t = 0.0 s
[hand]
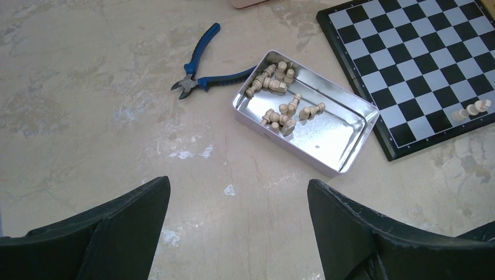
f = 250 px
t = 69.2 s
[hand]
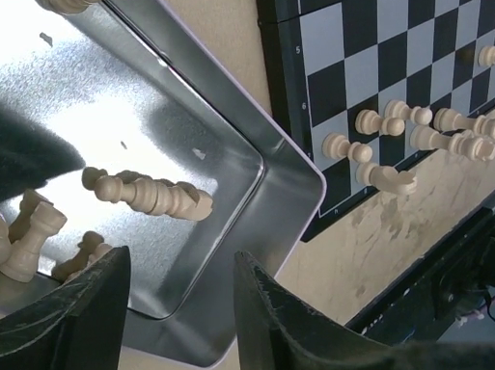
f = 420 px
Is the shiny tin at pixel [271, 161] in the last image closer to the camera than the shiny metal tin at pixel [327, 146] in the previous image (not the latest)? yes
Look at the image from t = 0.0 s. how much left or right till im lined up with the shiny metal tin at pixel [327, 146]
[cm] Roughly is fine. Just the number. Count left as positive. -13
